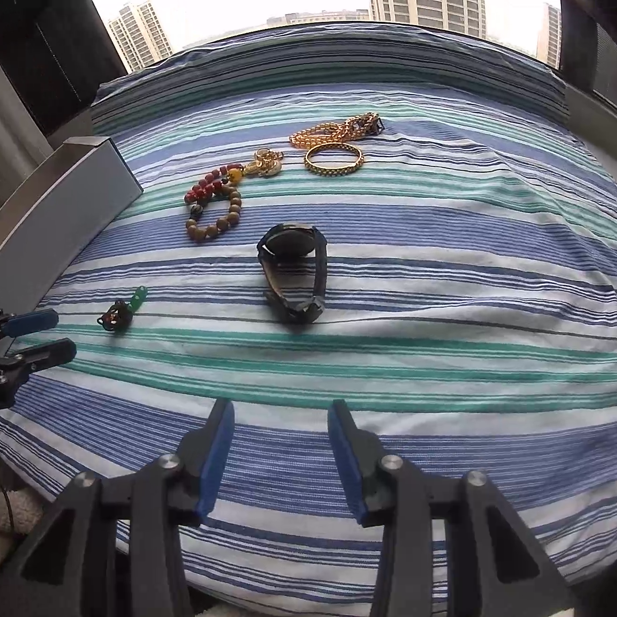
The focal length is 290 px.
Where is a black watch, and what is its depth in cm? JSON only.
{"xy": [287, 243], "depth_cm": 20.8}
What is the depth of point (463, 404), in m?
0.155
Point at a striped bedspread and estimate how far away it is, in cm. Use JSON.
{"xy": [488, 331], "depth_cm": 16.9}
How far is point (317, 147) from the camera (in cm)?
29.8
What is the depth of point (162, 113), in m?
0.522
